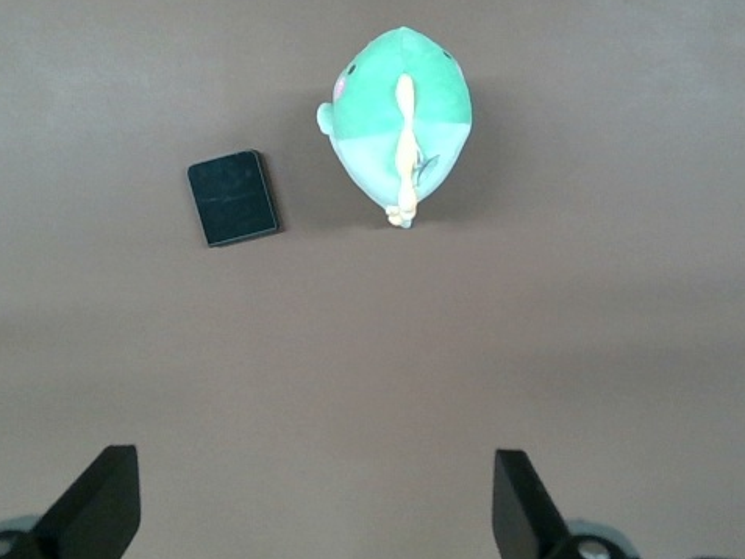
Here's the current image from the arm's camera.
- the plush dinosaur physical width (cm): 10.4
- the plush dinosaur depth from viewpoint (cm): 41.3
